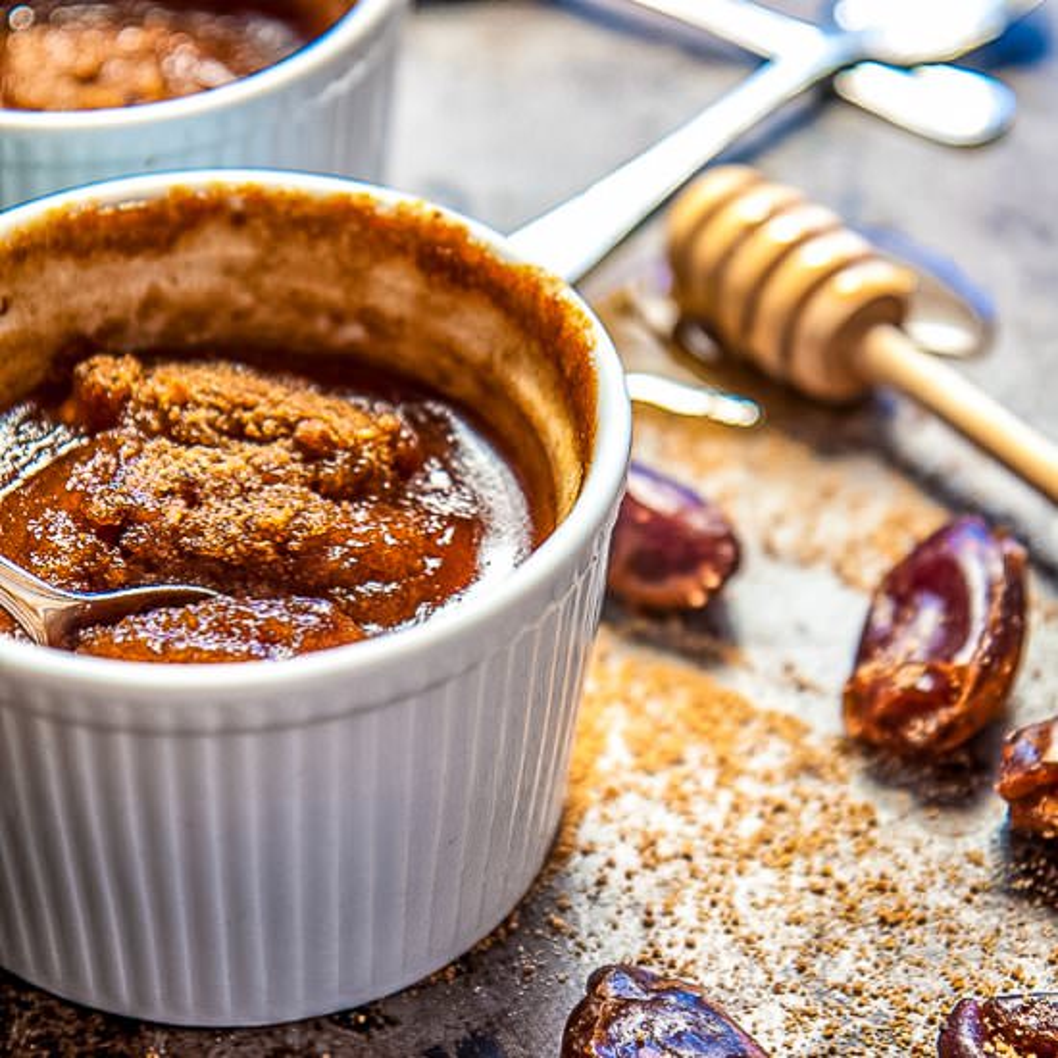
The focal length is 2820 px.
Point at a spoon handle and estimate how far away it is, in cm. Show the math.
Pixel: (674, 160)
Edges: (531, 260), (855, 33)
Apparent size = √((855 - 531)² + (260 - 33)²) = 396 px
True size ≈ 6.6 cm
Depth = focal length · true size / apparent size = 2820 · 6.6 / 396 = 47.0 cm
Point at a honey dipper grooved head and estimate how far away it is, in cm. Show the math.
Pixel: (781, 279)
Edges: (680, 197), (868, 383)
Apparent size = √((868 - 680)² + (383 - 197)²) = 264 px
True size ≈ 4.4 cm
Depth = focal length · true size / apparent size = 2820 · 4.4 / 264 = 47.0 cm
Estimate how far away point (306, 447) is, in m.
0.374
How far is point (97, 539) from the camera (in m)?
0.365
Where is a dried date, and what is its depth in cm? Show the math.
Pixel: (939, 641)
Edges: (889, 749), (991, 529)
Apparent size = √((991 - 889)² + (749 - 529)²) = 242 px
True size ≈ 3.5 cm
Depth = focal length · true size / apparent size = 2820 · 3.5 / 242 = 40.8 cm
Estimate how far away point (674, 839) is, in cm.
40.2
